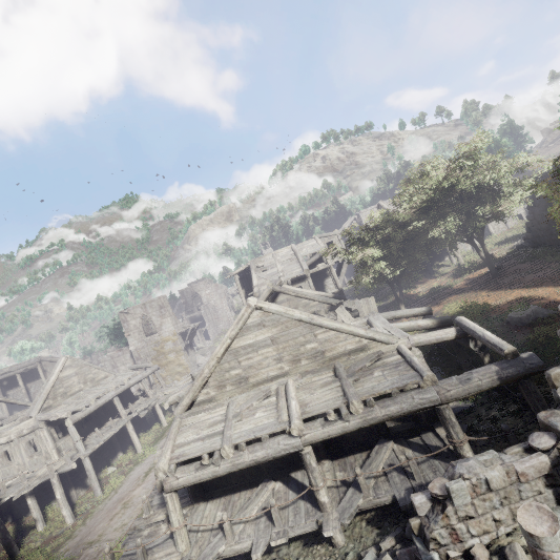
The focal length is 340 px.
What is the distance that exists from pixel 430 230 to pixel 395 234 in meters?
2.18

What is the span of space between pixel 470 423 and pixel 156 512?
1175 centimetres

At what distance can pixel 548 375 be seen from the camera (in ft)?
27.3

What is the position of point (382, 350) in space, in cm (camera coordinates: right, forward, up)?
(358, 1217, -250)

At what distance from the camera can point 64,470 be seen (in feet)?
62.7

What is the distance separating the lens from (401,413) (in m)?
9.97

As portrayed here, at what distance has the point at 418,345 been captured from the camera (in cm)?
1225

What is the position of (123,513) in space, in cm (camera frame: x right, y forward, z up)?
(-811, 1694, -1203)

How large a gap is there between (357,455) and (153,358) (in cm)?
3471

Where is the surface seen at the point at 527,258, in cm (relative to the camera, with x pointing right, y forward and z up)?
(1510, 2170, 126)

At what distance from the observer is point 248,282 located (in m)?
39.4

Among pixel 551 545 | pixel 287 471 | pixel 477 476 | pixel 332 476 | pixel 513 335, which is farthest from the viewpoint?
pixel 513 335

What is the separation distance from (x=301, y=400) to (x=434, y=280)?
25.6 meters

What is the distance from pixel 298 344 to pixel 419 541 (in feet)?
20.4

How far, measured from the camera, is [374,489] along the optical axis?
1023 centimetres

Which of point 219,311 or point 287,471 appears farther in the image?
point 219,311

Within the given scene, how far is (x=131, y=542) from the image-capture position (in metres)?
11.6

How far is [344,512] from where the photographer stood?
31.5 feet

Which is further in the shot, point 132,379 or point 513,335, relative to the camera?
point 132,379

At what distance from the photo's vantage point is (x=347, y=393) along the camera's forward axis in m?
10.5

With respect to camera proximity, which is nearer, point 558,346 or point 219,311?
point 558,346

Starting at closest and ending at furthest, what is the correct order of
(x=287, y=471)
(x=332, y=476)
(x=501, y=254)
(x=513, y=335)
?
(x=332, y=476) < (x=287, y=471) < (x=513, y=335) < (x=501, y=254)

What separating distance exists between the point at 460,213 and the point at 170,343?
3414 centimetres
